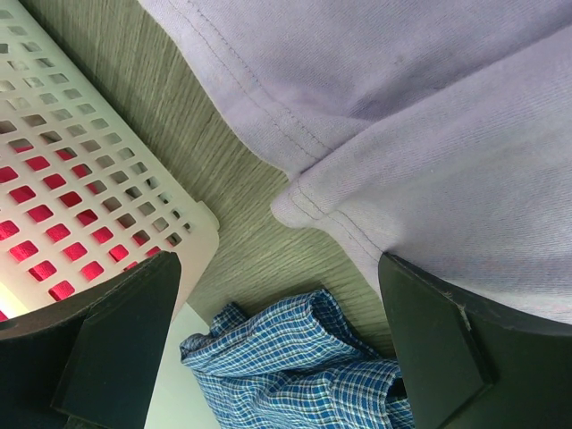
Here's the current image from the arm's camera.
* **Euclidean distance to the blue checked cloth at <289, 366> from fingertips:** 10.6 centimetres.
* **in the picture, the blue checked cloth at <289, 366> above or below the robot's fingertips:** Below.
